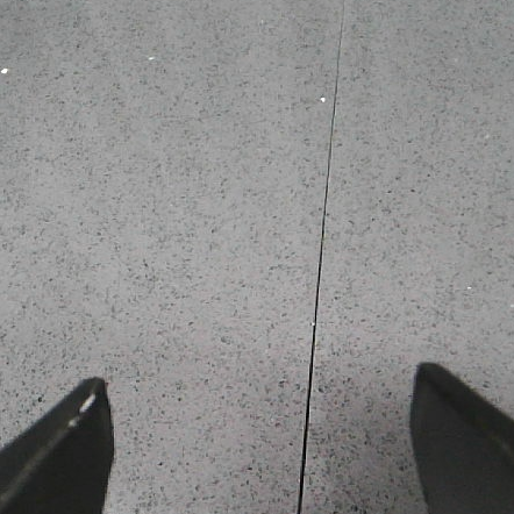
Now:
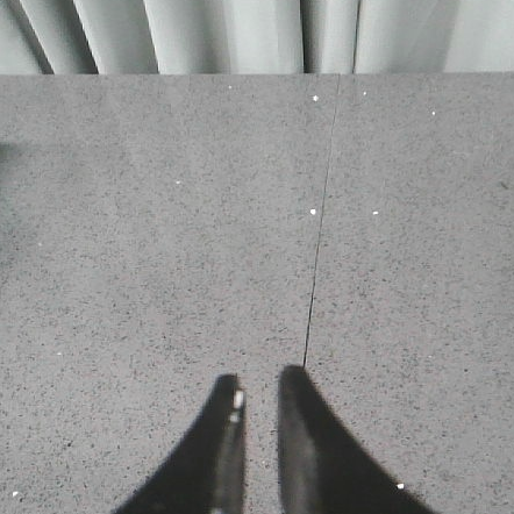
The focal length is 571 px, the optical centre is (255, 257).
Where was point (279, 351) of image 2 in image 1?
[287, 283]
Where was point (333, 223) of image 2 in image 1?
[348, 115]
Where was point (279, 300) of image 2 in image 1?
[284, 217]
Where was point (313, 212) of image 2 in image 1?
[323, 100]
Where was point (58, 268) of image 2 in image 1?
[8, 174]
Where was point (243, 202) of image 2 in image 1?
[235, 87]
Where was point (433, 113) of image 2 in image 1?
out of view
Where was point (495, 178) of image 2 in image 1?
out of view
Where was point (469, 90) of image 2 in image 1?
out of view
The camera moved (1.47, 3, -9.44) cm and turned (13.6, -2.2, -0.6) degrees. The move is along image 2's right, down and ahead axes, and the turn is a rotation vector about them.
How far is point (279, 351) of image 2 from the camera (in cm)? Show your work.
In image 1: (287, 283)
Lens distortion: small
With the camera's turn undone = (287, 283) rotated by (-13.6, 2.2, 0.6) degrees = (310, 424)
Shift in y = 424 − 351 = 73 px
Pixels from centre = 424 − 257 = 167 px
Depth = (focal length × move down − pixels from centre × move ahead) ÷ shift = (571 × 3 − 167 × (-9.44)) ÷ 73 = (1713 − (-1576.48)) ÷ 73 = 3289.48 ÷ 73 = 45.1 cm
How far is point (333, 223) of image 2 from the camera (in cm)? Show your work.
In image 1: (348, 115)
Lens distortion: small
With the camera's turn undone = (348, 115) rotated by (-13.6, 2.2, 0.6) degrees = (368, 254)
Shift in x = 368 − 333 = 35 px
Pixels from centre = 368 − 255 = 113 px
Depth = (focal length × move right − pixels from centre × move ahead) ÷ shift = (571 × 1.47 − 113 × (-9.44)) ÷ 35 = (839.37 − (-1066.72)) ÷ 35 = 1906.09 ÷ 35 = 54.5 cm
